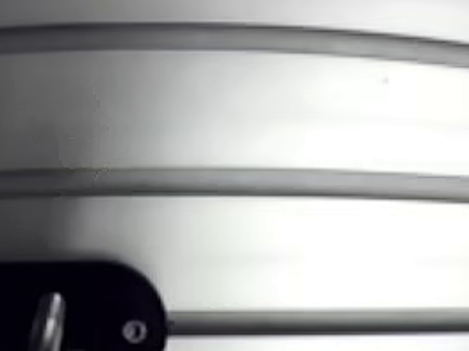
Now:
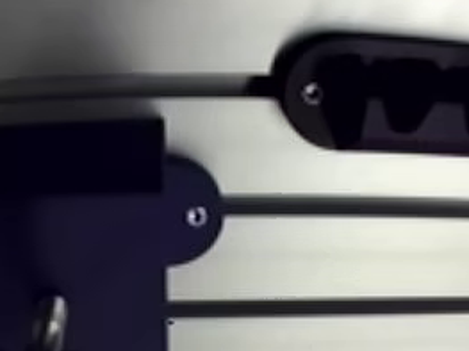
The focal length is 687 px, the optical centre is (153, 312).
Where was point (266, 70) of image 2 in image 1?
out of view
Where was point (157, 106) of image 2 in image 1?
out of view
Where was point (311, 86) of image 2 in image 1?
out of view
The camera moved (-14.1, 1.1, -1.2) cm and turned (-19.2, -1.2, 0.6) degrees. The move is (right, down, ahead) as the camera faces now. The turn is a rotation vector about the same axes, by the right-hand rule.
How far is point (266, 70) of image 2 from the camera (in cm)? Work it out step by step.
Same point in image 1: out of view, so can't triangulate
Estimated depth: about 24.0 cm
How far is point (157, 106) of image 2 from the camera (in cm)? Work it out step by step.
Same point in image 1: out of view, so can't triangulate
Estimated depth: about 24.9 cm
